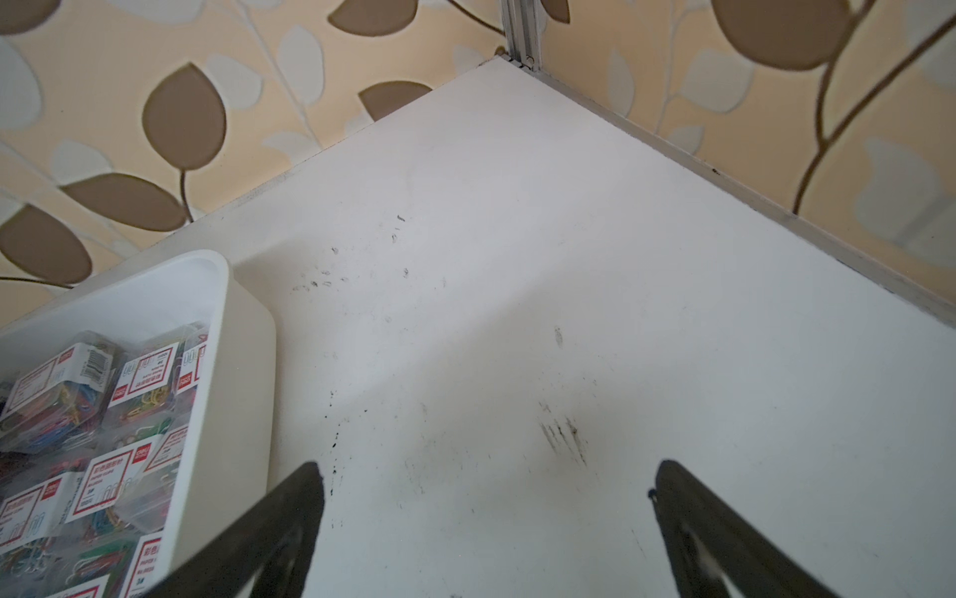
Q1. how far till the fingertips are even with the white storage box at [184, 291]
Answer in inches.
A1. 7.2

Q2. Determine the left-right offset of the white storage box from the fingertips. Answer in inches.
A2. left by 9.9

